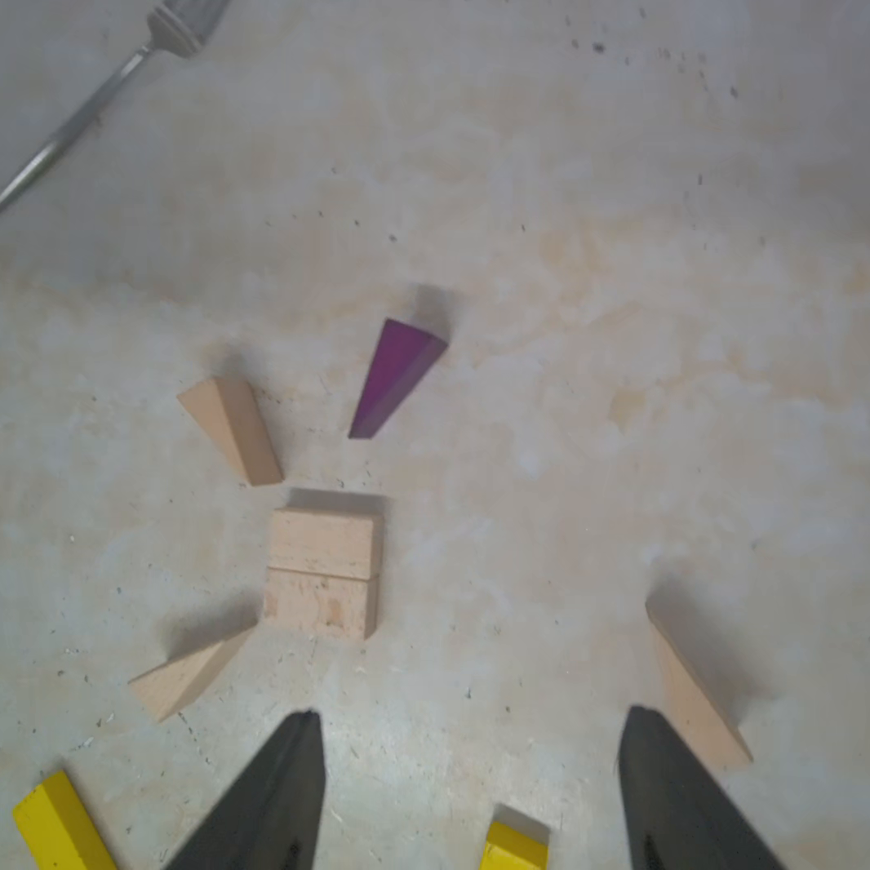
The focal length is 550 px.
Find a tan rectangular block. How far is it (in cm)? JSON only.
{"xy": [320, 541], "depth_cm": 28.5}
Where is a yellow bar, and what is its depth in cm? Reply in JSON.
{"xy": [54, 820], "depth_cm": 32.3}
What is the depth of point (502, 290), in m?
0.281
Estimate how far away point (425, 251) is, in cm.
29.3
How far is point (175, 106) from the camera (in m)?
0.336
